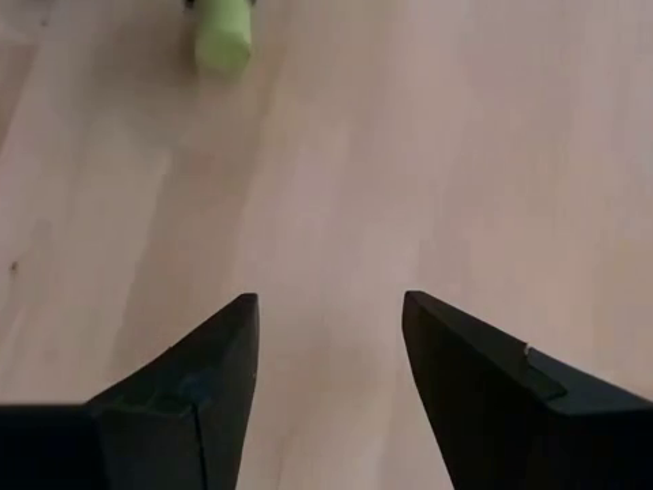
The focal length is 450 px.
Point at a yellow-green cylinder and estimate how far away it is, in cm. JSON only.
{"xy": [222, 48], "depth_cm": 23.7}
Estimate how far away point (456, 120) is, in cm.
24.9
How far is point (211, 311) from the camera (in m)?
0.228
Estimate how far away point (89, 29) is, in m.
0.259
